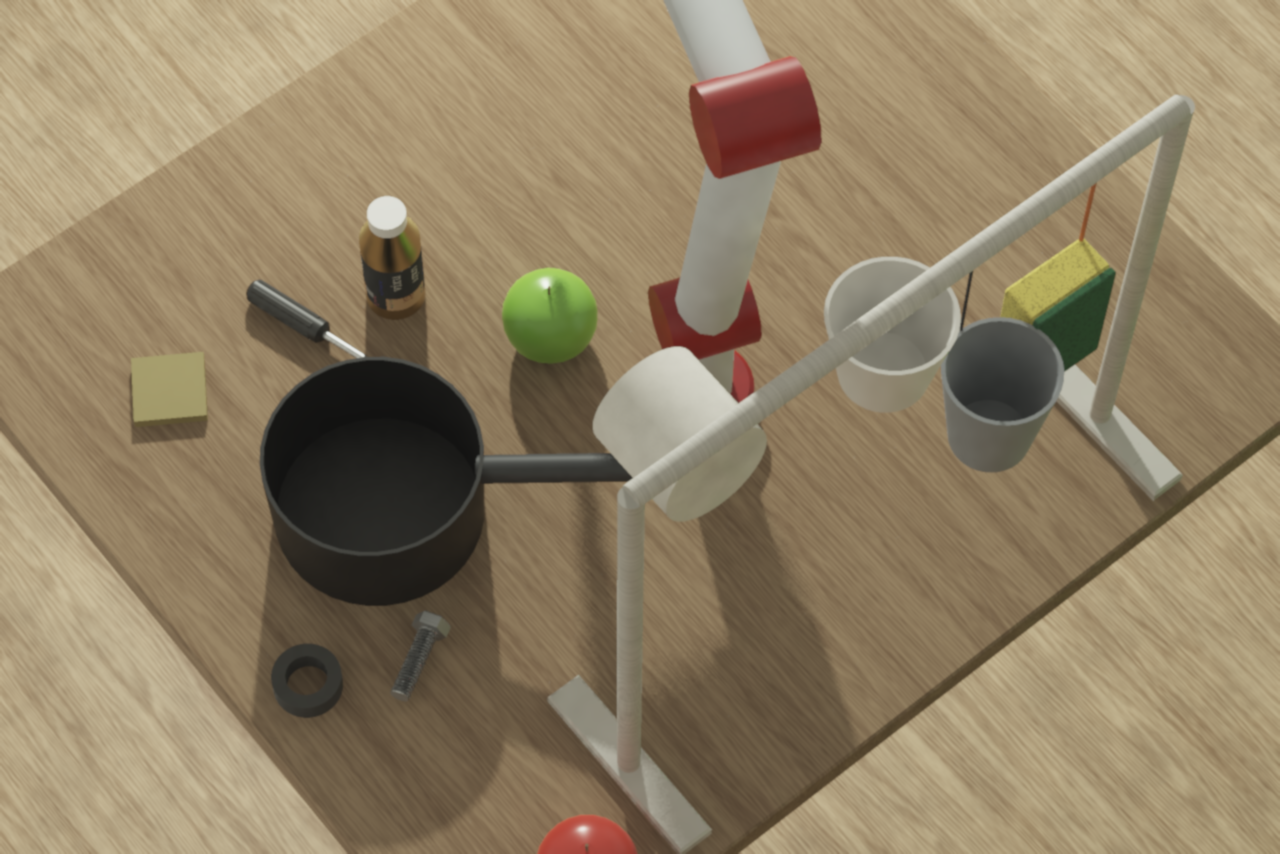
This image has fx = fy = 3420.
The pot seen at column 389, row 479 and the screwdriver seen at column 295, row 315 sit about 0.16 m from each other.
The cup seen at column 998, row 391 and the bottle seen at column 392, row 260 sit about 0.53 m from each other.
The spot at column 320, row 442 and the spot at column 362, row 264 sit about 0.14 m from each other.
